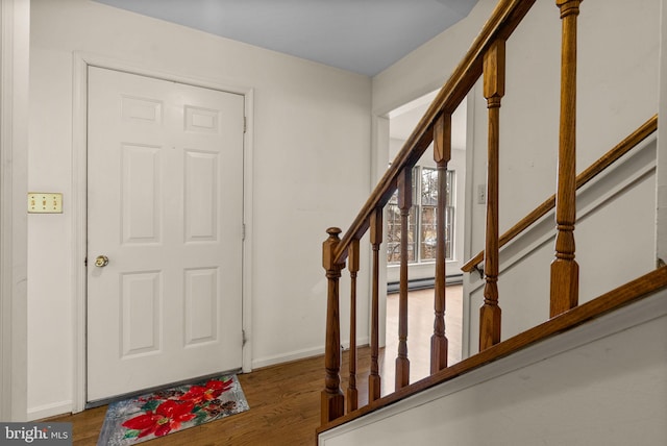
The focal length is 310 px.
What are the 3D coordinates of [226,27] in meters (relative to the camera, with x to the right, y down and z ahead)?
(-0.75, -1.38, 2.20)

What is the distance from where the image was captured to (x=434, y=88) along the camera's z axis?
7.66ft

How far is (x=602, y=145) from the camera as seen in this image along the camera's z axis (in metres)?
1.38

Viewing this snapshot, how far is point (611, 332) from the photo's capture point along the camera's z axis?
1.63 ft

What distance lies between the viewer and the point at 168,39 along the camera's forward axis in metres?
2.15

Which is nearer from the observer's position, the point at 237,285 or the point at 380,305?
the point at 237,285

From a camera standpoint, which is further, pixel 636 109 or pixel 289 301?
pixel 289 301

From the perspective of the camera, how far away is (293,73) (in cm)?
260

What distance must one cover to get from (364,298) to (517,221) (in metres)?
1.61

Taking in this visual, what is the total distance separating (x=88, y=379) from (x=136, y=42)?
7.18ft

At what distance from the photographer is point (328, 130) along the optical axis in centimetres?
275

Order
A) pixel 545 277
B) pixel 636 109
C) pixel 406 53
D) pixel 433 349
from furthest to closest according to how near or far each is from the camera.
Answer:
pixel 406 53
pixel 545 277
pixel 636 109
pixel 433 349

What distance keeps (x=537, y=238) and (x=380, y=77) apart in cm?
200

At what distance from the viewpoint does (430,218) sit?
225 inches

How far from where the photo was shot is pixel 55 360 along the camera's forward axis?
6.16 feet

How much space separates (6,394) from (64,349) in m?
1.18

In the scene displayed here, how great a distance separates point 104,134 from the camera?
1.99 meters

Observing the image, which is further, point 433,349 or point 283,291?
point 283,291

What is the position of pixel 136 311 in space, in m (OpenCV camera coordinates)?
(-1.32, 0.59, 2.09)

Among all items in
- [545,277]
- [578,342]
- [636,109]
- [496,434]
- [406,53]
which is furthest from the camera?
[406,53]

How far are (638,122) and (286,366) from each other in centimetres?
259

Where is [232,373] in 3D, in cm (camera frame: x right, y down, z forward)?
(-77, 115, 239)

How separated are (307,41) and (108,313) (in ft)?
7.72
